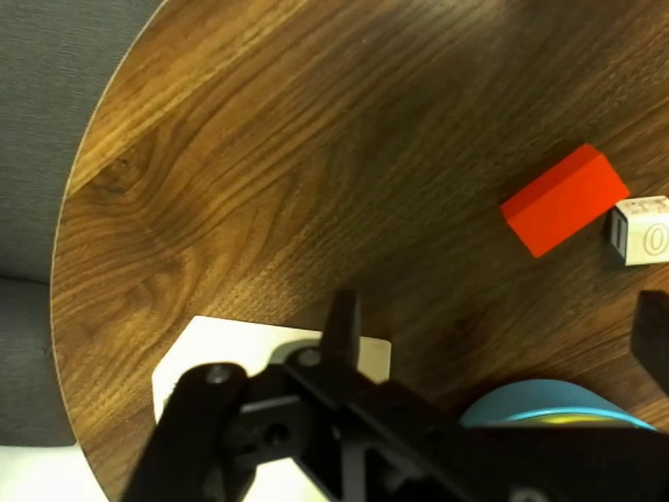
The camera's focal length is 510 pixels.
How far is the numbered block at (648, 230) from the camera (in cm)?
29.4
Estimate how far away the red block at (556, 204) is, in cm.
25.7
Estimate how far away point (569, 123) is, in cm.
28.5
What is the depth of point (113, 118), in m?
0.290
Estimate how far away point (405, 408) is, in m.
0.091
